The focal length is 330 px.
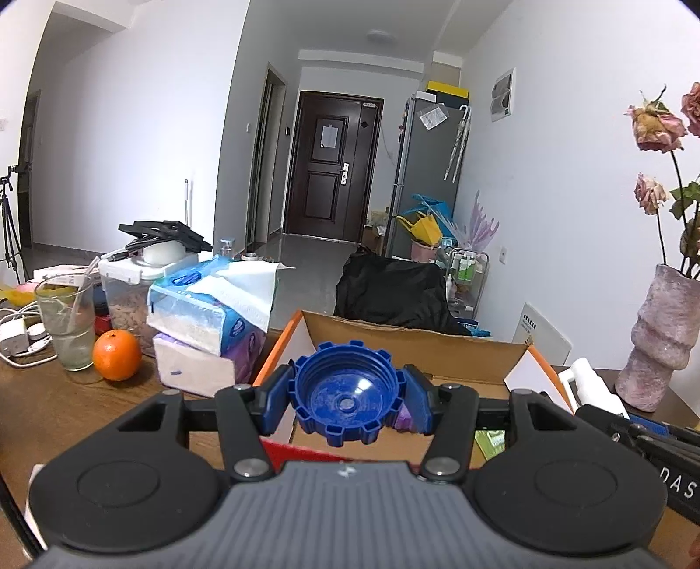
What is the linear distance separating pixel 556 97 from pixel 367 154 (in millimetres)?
3417

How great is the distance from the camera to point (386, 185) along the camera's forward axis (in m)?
4.411

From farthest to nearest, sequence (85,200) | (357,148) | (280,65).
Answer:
(357,148), (280,65), (85,200)

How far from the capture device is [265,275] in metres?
0.350

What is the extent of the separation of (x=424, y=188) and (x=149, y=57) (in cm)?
283.5

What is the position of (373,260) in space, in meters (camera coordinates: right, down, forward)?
(0.112, -0.141, 1.456)

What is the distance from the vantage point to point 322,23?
2713mm

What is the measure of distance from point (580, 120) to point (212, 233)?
8.529ft

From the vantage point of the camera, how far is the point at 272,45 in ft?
8.579

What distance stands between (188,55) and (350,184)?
2.873m

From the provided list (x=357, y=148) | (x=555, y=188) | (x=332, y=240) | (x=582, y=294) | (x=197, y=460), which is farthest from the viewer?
(x=332, y=240)

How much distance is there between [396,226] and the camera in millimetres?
2891

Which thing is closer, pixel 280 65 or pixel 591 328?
pixel 591 328

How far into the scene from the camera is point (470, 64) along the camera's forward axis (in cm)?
246.3

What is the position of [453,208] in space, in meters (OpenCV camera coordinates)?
(0.947, -0.757, 2.795)

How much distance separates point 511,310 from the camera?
1.503 metres

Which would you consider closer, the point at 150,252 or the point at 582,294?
the point at 150,252

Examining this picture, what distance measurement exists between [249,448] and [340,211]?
4.658m

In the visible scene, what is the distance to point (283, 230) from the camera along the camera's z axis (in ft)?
15.281

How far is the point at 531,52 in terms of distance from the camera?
1.277m

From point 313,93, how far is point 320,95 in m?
0.098

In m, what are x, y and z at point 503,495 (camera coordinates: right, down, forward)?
(0.029, 0.038, 0.047)

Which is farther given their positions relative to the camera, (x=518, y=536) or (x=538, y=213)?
(x=538, y=213)
